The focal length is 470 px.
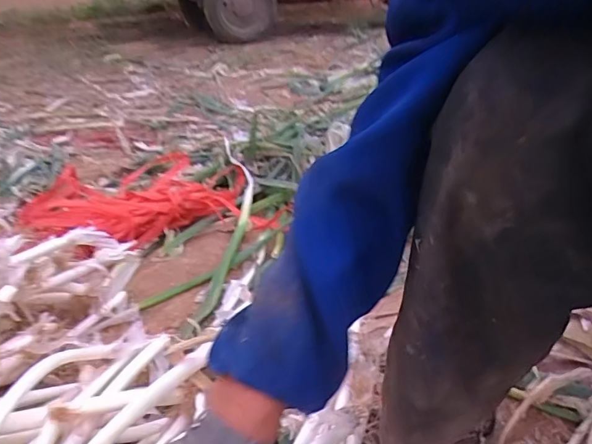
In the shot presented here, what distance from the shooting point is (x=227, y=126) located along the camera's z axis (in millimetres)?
1600

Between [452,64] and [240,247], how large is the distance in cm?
74.1

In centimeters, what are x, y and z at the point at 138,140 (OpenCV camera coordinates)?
(-49.9, -25.9, 150.3)

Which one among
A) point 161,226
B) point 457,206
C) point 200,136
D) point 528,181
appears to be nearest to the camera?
point 528,181

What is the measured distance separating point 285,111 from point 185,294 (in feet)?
3.541

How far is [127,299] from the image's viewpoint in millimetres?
792

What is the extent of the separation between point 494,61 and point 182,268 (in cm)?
75.6

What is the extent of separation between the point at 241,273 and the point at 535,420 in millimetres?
519

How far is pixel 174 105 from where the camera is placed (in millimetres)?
1831

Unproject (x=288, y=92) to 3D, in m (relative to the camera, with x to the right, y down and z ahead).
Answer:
(-0.033, -0.582, 2.096)

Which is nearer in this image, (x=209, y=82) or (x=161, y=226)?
(x=161, y=226)

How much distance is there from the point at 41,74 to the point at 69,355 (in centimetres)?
219.1

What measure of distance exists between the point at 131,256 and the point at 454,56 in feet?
2.156

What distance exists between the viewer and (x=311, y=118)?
169.2 cm

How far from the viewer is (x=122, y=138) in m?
1.499

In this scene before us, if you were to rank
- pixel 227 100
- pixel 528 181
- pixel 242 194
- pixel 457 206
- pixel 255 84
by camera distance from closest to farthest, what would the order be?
pixel 528 181
pixel 457 206
pixel 242 194
pixel 227 100
pixel 255 84

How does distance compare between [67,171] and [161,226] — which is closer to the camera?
[161,226]

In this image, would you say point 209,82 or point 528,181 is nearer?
point 528,181

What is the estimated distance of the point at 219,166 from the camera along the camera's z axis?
3.720ft

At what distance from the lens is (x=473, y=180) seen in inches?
8.83

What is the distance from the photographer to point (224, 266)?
2.858 ft

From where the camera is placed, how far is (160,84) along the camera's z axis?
221.2 centimetres

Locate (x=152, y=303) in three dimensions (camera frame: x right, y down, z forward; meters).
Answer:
(-0.243, 0.137, 0.800)
